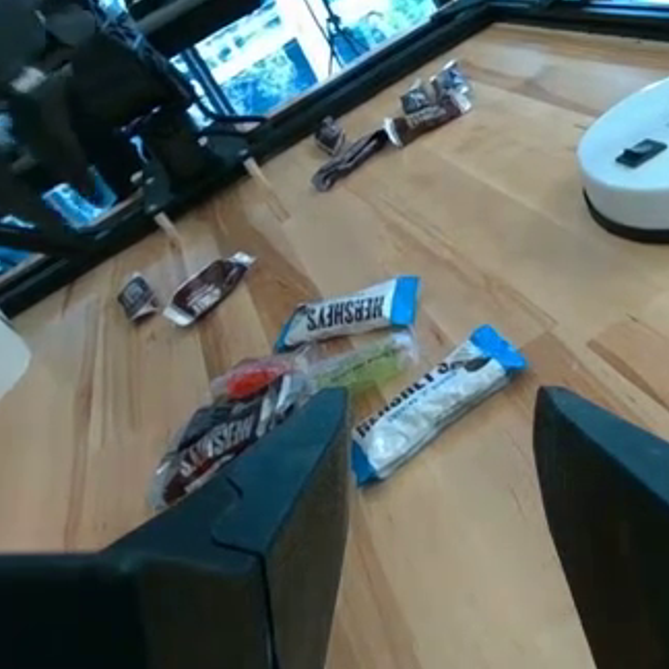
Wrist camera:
Q: If the hand keeps moving straight where it points, how far until the fingertips are level with the blue-and-white bar at (430, 401)?
1) 17 centimeters
2) 6 centimeters
3) 10 centimeters
A: 1
Q: Teleop check — nudging the hand 20 centimeters forward, would it still be short of the blue bar at (354, 310)?
1) No
2) Yes
A: 2
Q: so is the blue bar at (354, 310) left of the tool tip or what
1) No
2) Yes
A: 2
